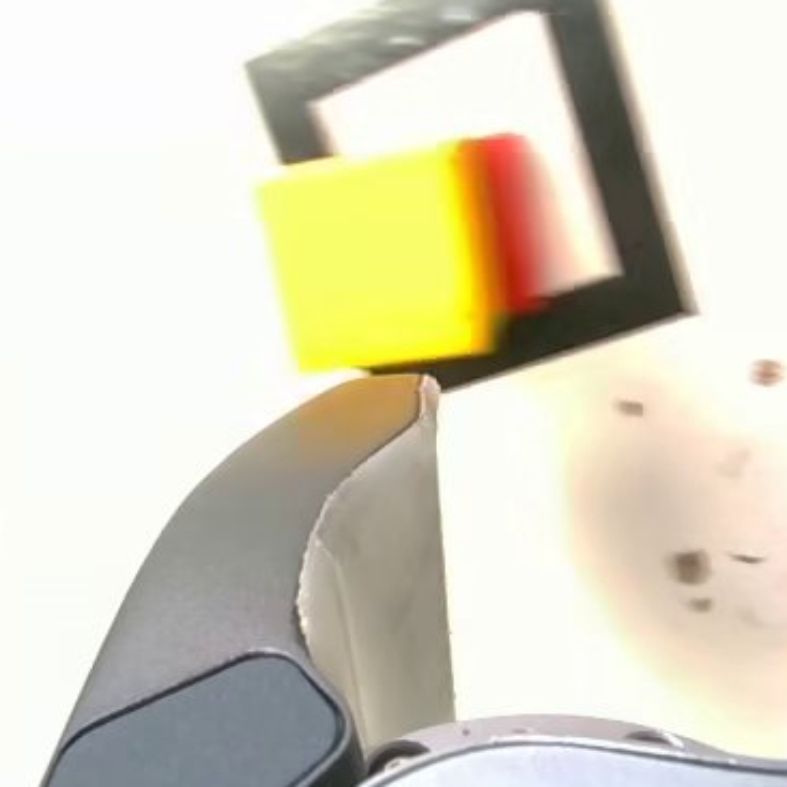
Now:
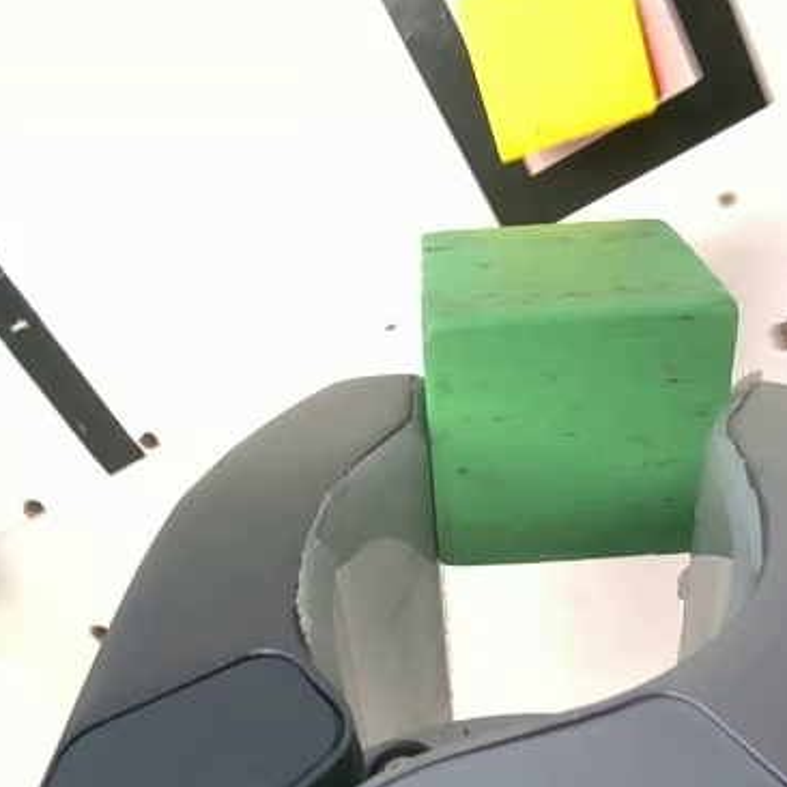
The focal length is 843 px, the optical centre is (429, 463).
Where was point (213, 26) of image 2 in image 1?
[67, 117]
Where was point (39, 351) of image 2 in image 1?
out of view
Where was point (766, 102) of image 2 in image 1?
[688, 311]
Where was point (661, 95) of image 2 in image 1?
[564, 280]
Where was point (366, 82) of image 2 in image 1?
[230, 207]
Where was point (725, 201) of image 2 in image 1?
[627, 409]
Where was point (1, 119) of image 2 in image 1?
out of view
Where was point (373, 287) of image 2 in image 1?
[221, 426]
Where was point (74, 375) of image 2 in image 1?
out of view
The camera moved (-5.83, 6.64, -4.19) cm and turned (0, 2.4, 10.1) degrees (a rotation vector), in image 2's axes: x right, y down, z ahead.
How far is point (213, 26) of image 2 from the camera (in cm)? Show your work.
In image 1: (67, 117)
Lens distortion: small
With the camera's turn undone = (67, 117) rotated by (0, -2.4, -10.1) degrees = (-32, 183)
Disparity in x = -32 - 213 = -245 px
Pixels from centre = -32 - 429 = -461 px
Depth = (focal length * move right - pixels from centre * move ahead) / disparity = (843 * (-5.83) - (-461) * (-4.19)) / (-245) = (-4914.69 - 1931.59) / (-245) = -6846.28 / (-245) = 27.9 cm
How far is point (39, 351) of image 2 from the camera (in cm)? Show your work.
In image 1: out of view, so can't triangulate
Depth ~ 33.0 cm
